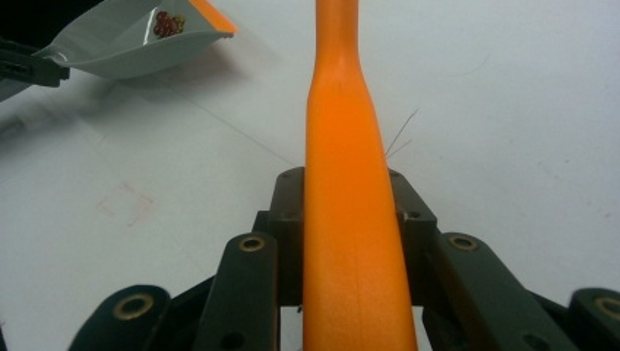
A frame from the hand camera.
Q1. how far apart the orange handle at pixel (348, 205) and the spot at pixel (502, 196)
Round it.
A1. 0.15 m.

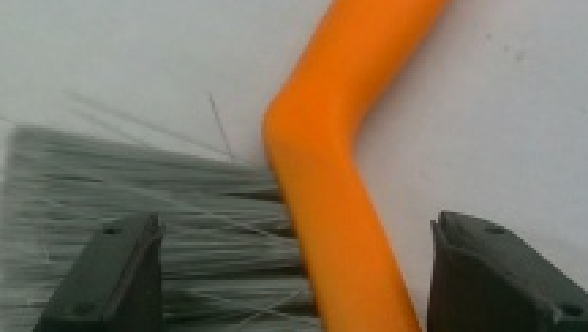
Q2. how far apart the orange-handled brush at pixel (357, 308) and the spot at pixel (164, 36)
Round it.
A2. 0.10 m.

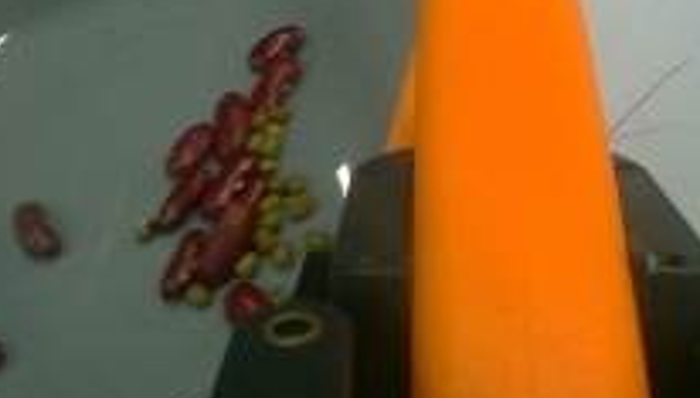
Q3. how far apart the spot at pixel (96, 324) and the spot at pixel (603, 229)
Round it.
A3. 0.11 m.

